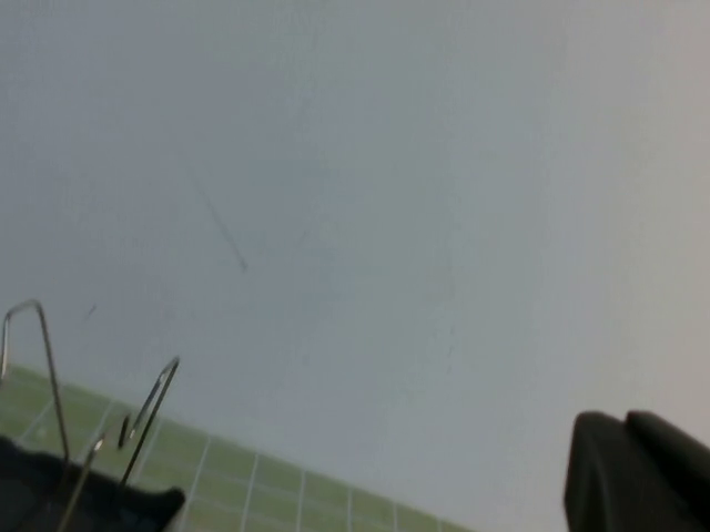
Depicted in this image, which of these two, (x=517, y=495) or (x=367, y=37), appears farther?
(x=517, y=495)

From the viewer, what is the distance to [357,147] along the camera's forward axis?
0.54 meters

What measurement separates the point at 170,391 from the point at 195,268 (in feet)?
0.42

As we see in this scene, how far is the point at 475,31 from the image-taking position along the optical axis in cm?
50.4

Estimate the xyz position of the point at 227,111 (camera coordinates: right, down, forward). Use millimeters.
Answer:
(-98, -134, 532)

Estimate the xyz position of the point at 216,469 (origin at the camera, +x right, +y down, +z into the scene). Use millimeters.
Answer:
(-125, 174, 623)

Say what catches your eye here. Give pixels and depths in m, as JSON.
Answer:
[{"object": "rack", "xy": [78, 500], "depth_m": 0.518}]

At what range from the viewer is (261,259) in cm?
58.0

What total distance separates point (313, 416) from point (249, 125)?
0.908 ft

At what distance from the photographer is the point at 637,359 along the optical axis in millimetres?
611

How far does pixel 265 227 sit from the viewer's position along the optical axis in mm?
568

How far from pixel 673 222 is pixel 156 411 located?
489 millimetres

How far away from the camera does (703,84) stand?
20.36 inches

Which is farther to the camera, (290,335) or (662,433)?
(290,335)

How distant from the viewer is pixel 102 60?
521mm

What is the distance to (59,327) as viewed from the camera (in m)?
0.61

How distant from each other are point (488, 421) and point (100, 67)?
1.491ft

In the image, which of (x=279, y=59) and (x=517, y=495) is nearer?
(x=279, y=59)
